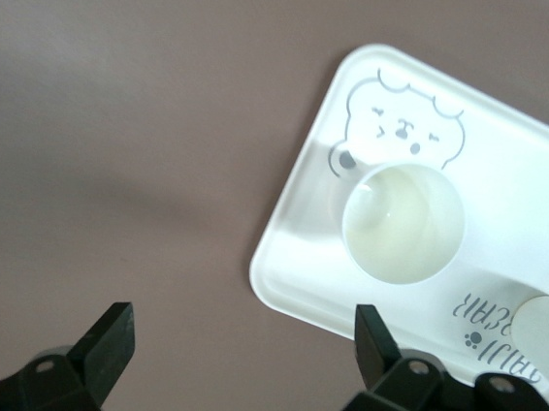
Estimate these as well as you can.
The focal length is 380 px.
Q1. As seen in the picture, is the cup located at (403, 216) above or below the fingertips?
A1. Above.

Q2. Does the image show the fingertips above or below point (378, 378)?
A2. Above.

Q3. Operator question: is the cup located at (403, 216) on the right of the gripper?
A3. Yes.

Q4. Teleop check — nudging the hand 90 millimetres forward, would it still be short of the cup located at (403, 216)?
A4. Yes.

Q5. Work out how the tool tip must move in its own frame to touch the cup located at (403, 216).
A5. Right by 121 millimetres, up by 22 millimetres and forward by 145 millimetres.

